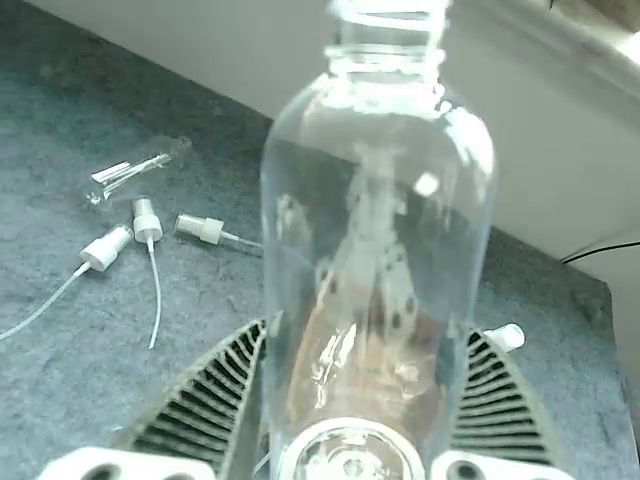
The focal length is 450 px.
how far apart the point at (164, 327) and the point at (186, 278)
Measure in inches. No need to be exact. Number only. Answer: 2
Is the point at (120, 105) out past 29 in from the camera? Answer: no
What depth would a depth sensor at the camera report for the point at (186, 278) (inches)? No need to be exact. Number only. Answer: 16
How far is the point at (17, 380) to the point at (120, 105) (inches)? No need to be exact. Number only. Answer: 12
